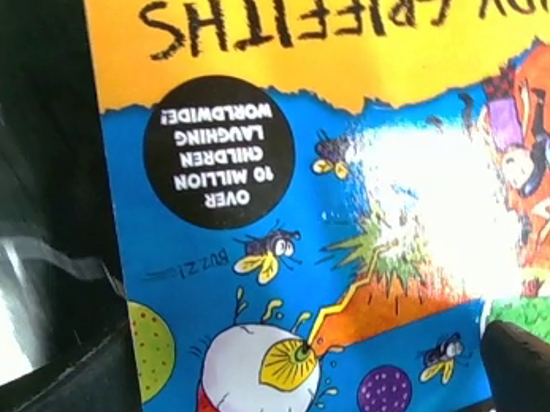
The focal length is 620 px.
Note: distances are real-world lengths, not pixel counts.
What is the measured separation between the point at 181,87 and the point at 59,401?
0.199 ft

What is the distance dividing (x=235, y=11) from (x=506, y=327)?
0.09m

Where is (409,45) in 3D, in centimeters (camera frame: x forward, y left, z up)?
(13.3, -2.9, 3.4)

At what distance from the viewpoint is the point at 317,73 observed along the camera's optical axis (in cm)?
12.8

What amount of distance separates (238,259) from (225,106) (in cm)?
3.0

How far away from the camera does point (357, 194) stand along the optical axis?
0.430 ft

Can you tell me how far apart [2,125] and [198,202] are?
0.06 metres

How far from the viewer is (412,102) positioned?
5.26 inches

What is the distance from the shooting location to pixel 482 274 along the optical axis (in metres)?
0.14

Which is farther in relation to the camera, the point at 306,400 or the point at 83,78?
the point at 83,78

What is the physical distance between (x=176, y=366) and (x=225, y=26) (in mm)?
67

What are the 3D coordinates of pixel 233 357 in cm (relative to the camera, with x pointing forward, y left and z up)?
(12.6, 0.8, -3.1)

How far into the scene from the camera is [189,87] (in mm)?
122

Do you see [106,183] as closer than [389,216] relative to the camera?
No

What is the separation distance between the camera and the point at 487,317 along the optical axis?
0.14m

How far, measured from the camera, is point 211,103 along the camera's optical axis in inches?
4.86

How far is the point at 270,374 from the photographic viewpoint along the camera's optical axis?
0.13 meters

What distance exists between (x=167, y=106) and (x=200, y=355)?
1.93 inches

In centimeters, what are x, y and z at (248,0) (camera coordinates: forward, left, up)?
(12.5, 0.5, 4.0)

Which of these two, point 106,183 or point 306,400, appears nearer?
point 306,400

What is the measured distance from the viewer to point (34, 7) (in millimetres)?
149
